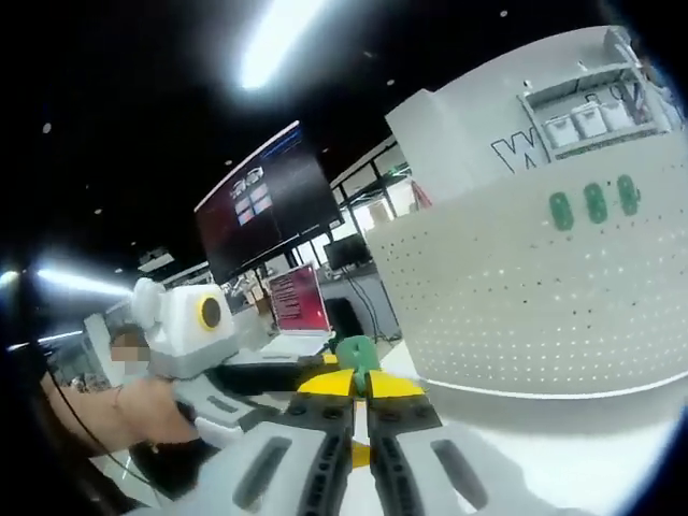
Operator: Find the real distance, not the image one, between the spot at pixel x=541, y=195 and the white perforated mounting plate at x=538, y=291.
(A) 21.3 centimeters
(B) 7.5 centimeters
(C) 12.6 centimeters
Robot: C
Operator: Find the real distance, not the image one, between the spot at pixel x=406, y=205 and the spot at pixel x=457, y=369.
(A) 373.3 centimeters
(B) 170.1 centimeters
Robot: A
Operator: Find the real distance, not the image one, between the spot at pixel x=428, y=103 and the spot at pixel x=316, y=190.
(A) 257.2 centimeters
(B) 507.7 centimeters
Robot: A
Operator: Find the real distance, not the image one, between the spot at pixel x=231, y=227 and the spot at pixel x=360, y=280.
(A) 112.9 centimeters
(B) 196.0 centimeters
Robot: B
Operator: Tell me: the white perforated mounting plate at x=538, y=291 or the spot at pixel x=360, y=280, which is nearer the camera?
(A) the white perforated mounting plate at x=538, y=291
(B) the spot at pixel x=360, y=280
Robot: A
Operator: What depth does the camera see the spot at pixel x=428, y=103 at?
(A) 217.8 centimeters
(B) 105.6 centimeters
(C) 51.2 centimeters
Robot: A
